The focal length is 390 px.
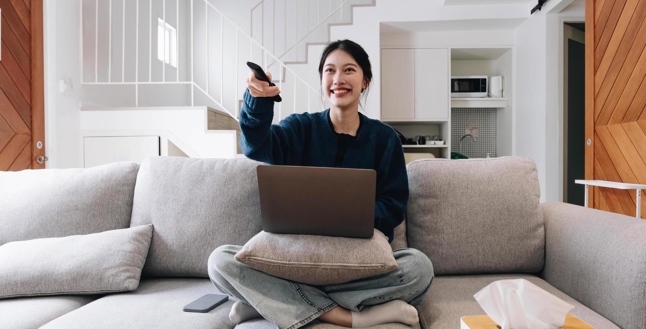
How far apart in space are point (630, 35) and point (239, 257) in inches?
113

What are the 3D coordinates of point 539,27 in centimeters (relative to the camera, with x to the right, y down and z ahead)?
(212, -134, 386)

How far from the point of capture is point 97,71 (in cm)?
361

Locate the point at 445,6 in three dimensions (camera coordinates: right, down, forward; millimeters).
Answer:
(1260, -1613, 4039)

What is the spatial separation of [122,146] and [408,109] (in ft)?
9.63

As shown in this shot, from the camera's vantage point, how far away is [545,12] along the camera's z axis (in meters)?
3.73

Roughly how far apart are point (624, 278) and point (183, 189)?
1.41m

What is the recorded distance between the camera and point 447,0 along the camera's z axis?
3.90 meters

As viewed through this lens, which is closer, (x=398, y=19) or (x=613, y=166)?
(x=613, y=166)

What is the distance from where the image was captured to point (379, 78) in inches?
166

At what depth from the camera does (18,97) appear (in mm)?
2814

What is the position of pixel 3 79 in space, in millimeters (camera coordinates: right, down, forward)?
(-2168, -580, 2678)

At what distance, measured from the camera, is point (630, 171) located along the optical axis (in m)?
2.55

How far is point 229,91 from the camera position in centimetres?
560

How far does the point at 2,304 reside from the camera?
1186 mm

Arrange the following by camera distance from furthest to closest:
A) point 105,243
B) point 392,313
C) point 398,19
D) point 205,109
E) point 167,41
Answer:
point 167,41, point 398,19, point 205,109, point 105,243, point 392,313

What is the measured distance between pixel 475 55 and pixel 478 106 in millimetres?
642

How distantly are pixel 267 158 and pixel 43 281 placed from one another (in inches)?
31.6

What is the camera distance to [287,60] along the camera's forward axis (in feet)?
17.8

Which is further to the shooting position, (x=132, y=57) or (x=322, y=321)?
(x=132, y=57)

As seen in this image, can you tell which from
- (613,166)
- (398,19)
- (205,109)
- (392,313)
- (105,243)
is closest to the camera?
(392,313)

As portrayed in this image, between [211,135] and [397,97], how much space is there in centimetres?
220

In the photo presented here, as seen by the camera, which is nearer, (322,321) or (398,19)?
(322,321)
